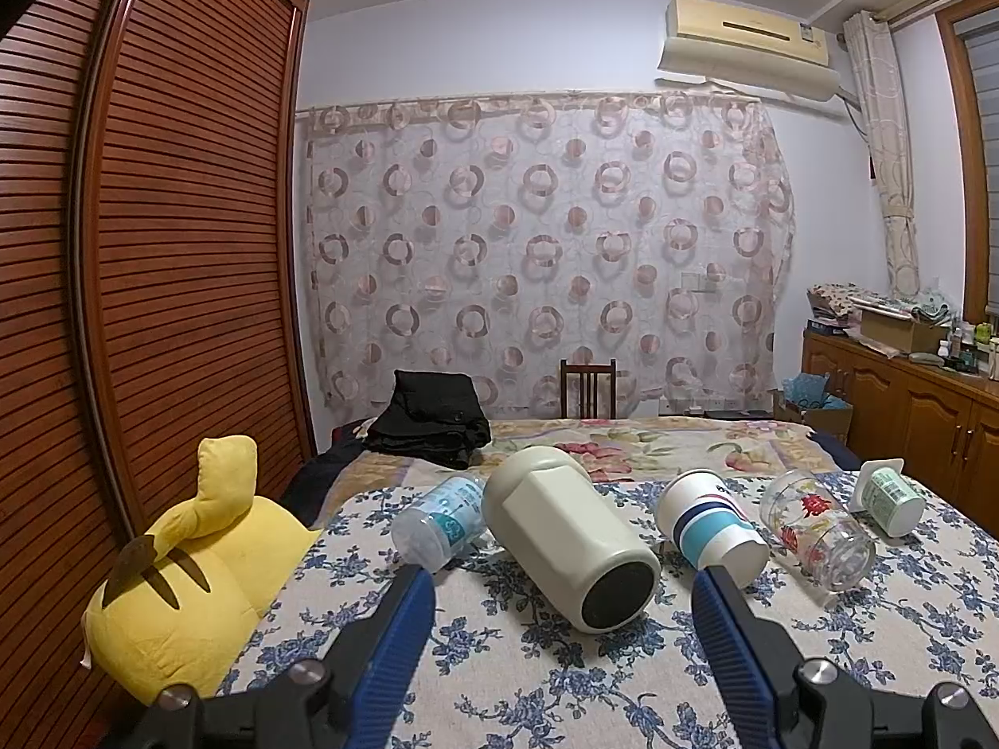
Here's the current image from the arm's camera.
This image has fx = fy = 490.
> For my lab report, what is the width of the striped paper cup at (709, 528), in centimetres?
about 5.8 cm
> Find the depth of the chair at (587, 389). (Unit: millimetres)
about 2199 mm
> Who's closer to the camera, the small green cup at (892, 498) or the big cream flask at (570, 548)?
the big cream flask
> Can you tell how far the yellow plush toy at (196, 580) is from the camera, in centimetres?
about 46.6 cm
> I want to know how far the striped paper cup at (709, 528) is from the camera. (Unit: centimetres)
about 33.8 cm
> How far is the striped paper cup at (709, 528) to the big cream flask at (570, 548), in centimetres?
about 11.0 cm
